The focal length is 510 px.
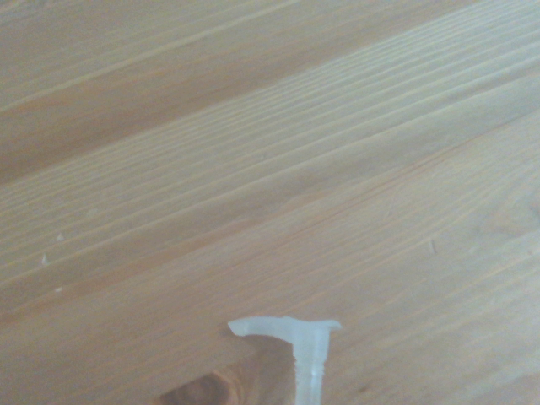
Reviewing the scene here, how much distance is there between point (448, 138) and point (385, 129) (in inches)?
1.12

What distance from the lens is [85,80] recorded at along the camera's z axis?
247mm

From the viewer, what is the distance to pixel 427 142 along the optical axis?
0.23 m

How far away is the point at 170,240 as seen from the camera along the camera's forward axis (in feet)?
0.72

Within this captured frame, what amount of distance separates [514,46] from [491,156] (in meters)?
0.06

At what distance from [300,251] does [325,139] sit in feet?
0.18

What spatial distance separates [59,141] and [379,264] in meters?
0.15

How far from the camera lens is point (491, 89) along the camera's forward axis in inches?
9.45

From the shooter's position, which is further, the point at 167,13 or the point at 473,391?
the point at 167,13

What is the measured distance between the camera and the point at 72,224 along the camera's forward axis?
0.733ft

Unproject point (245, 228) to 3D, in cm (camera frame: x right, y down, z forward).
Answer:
(-0.9, 0.9, 22.1)

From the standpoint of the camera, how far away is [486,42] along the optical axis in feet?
0.81

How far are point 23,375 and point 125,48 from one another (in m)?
0.15

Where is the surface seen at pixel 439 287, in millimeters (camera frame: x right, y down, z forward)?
(71, 33, 212)

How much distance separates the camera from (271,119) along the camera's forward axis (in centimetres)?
23.8

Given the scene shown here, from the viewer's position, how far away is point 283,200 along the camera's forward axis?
0.738 feet

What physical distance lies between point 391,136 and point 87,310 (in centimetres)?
15.2

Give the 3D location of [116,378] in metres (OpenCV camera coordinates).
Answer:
(-0.059, 0.066, 0.201)

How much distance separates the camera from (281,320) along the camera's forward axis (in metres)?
0.21
